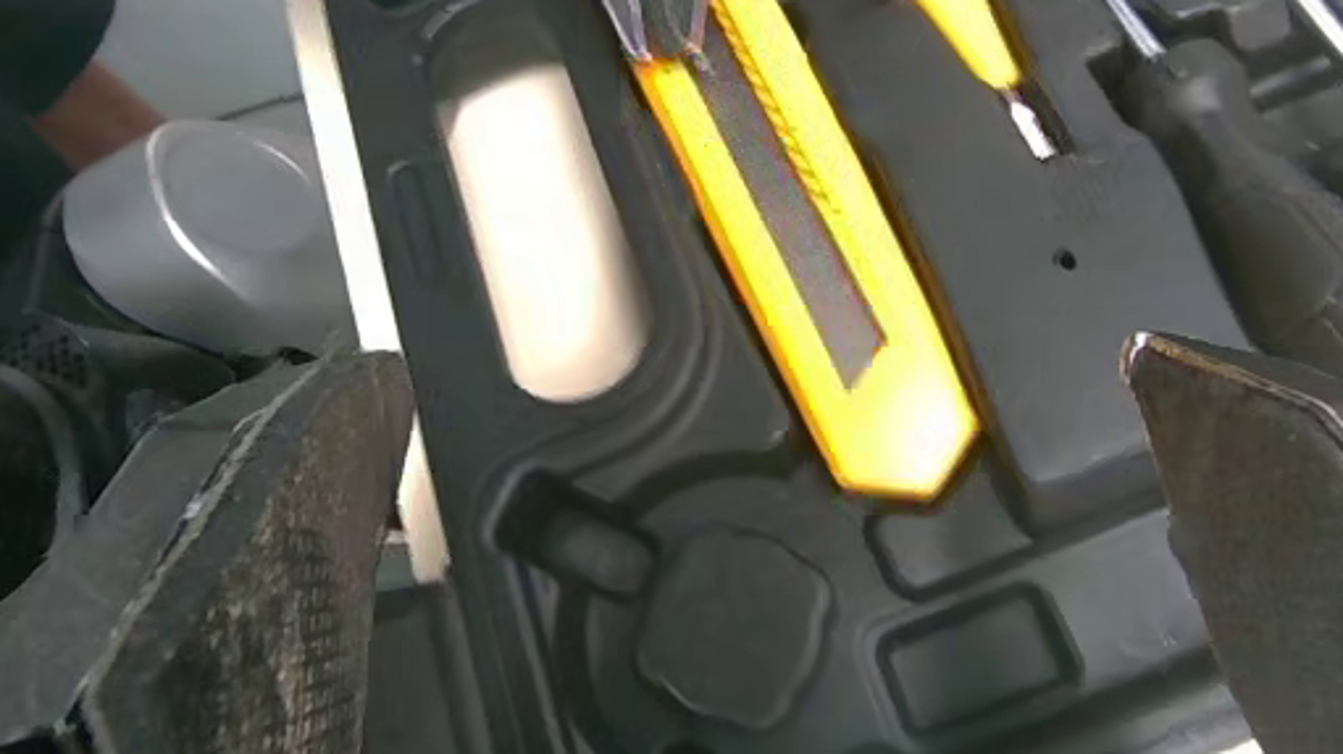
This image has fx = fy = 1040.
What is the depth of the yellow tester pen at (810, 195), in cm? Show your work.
Real size ≈ 2.7 cm
Opposite edges: (714, 238), (863, 172)
Apparent size = √((863 − 714)² + (238 − 172)²) = 163 px
Depth = focal length × real size ÷ apparent size = 1040 × 2.7 ÷ 163 = 17.2 cm
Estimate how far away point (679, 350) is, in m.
0.16
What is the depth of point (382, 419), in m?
0.10
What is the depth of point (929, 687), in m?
0.14
